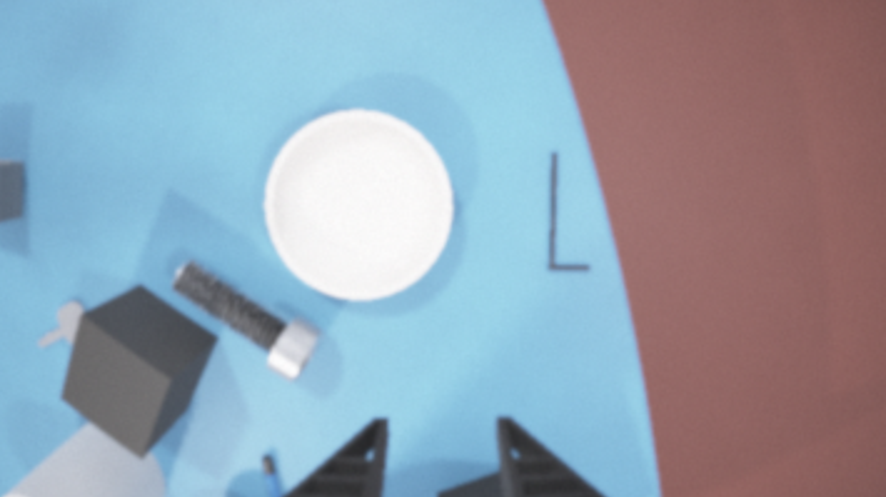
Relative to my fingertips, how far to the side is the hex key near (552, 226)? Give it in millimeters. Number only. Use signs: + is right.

52

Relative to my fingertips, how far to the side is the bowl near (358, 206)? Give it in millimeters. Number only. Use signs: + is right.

-39

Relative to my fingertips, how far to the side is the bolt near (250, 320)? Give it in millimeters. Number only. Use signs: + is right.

-91

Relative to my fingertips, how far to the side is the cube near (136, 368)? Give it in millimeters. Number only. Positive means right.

-139

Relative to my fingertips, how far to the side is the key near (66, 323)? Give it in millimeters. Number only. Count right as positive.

-229

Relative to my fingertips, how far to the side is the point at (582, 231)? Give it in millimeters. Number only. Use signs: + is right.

68

